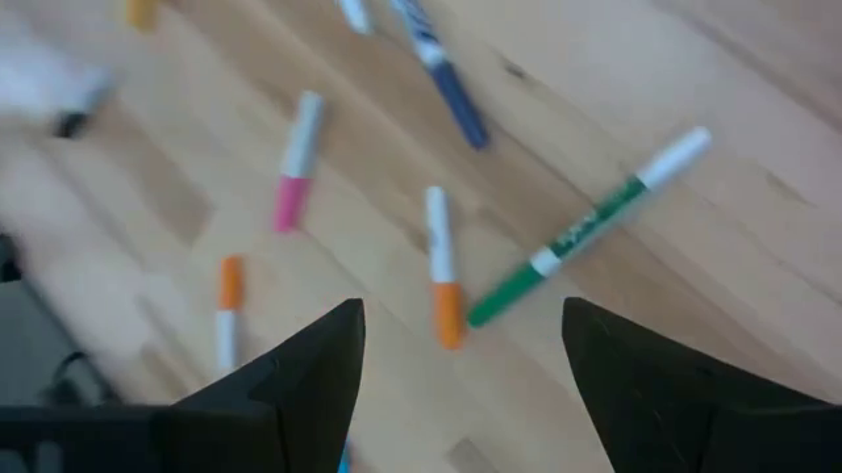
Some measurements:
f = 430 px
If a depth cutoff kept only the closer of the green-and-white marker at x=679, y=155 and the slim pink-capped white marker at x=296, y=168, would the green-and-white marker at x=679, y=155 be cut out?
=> no
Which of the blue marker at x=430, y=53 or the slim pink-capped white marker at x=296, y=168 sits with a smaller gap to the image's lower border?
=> the slim pink-capped white marker
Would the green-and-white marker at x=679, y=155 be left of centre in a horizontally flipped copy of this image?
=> yes
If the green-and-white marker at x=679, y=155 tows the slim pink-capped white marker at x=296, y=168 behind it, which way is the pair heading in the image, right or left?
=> right
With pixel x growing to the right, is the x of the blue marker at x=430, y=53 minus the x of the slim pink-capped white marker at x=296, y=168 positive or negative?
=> positive
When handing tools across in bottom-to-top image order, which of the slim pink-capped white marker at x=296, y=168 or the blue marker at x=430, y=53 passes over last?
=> the blue marker
